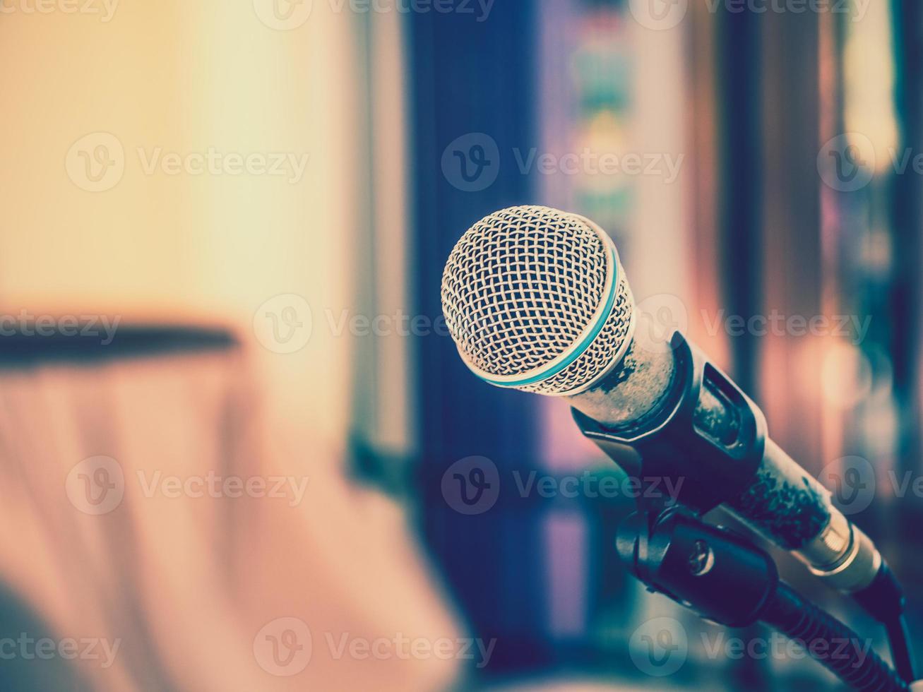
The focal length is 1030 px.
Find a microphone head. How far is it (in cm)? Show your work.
Location: (538, 300)
Opposite edges: (462, 235), (614, 366)
Size in the image = √((614 − 462)² + (366 − 235)²) = 201 px
True size ≈ 5.3 cm
Distance = focal length × true size / size in the image = 1030 × 5.3 / 201 = 27.2 cm
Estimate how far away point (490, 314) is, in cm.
27.6
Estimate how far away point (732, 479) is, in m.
0.28
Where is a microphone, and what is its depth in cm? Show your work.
Location: (640, 387)
Opposite edges: (460, 239), (899, 608)
Size in the image = √((899 − 460)² + (608 − 239)²) = 573 px
True size ≈ 15.6 cm
Distance = focal length × true size / size in the image = 1030 × 15.6 / 573 = 28.0 cm
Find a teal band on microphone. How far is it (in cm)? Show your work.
Location: (579, 347)
Opposite edges: (522, 385), (618, 260)
Size in the image = √((618 − 522)² + (385 − 260)²) = 158 px
True size ≈ 4.0 cm
Distance = focal length × true size / size in the image = 1030 × 4.0 / 158 = 26.1 cm
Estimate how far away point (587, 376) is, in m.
0.27
